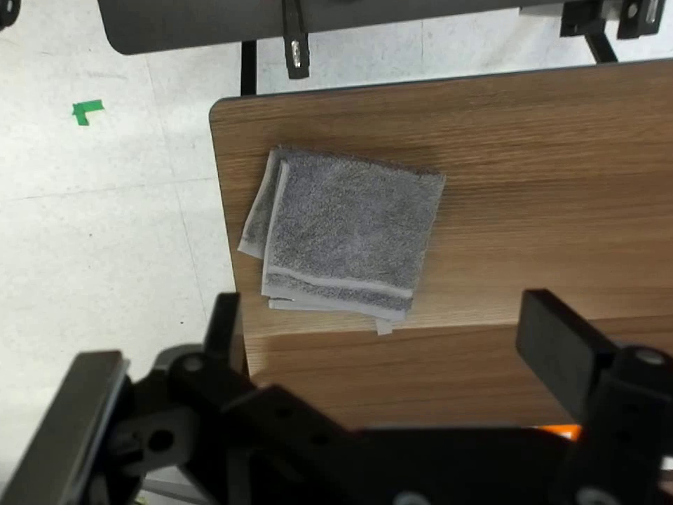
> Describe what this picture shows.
A folded grey towel lies on a brown wood-grain tabletop above a pale floor, with the black parts of a gripper in the foreground.
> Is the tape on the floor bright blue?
No, it's green.
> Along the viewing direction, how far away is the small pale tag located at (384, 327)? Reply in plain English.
I'd say 569 mm.
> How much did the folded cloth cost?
I can't tell its price from a photo.
